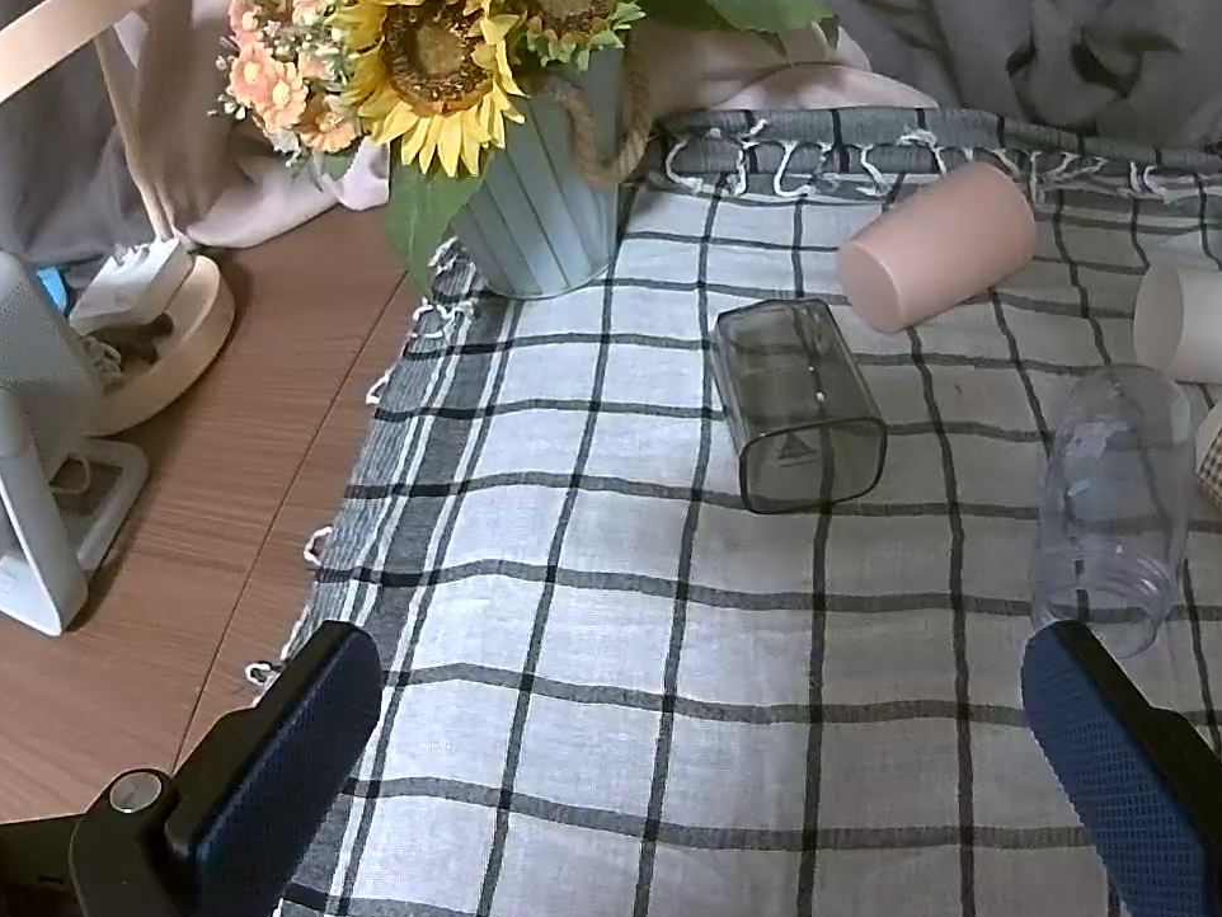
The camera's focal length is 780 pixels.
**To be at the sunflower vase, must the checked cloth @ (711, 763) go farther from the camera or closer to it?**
Farther.

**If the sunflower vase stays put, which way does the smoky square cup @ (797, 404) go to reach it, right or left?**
Left.

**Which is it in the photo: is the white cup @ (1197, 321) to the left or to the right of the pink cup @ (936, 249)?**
Right.

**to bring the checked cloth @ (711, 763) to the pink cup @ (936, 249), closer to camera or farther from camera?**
Farther.

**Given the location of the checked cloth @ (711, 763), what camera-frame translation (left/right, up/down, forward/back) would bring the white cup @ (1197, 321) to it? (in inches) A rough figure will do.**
Left by 10 in, down by 7 in, back by 3 in.

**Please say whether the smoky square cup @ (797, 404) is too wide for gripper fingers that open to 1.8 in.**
Yes.

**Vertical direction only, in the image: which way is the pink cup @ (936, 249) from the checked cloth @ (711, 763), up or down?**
Up.

